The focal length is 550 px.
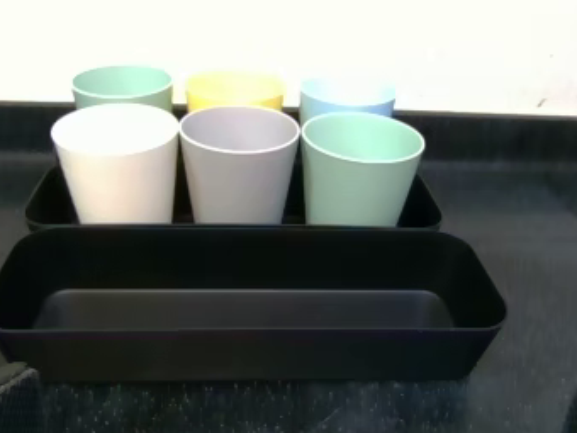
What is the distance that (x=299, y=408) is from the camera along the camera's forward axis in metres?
0.279

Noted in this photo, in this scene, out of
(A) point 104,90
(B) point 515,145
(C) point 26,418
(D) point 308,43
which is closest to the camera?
(C) point 26,418

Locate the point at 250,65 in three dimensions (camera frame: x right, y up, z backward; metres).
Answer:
(-0.033, 0.127, -0.469)

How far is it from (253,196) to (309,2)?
19.5cm

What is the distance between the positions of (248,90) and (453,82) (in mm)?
192

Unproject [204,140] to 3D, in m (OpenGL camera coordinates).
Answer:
(-0.054, 0.048, -0.352)

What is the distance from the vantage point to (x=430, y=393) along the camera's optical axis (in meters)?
0.292

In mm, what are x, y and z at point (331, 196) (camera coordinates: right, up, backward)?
(26, 12, -337)

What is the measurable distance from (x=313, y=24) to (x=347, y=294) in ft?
0.765

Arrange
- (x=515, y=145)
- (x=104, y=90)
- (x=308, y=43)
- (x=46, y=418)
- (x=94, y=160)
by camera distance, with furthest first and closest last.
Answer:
(x=515, y=145)
(x=308, y=43)
(x=104, y=90)
(x=94, y=160)
(x=46, y=418)

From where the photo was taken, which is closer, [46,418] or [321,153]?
[46,418]

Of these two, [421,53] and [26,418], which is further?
[421,53]

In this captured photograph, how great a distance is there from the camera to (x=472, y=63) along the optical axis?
485 millimetres

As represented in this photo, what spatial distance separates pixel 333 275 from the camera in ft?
1.135

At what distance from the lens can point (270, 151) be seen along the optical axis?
0.326 metres

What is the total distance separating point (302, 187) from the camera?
1.242 ft

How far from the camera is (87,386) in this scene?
28.2 cm

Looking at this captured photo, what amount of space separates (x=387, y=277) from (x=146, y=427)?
171mm

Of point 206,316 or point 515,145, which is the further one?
point 515,145

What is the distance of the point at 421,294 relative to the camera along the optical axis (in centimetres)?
35.4

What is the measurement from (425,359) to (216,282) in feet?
0.439

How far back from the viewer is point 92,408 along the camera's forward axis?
10.65 inches

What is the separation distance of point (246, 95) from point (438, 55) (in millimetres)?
180
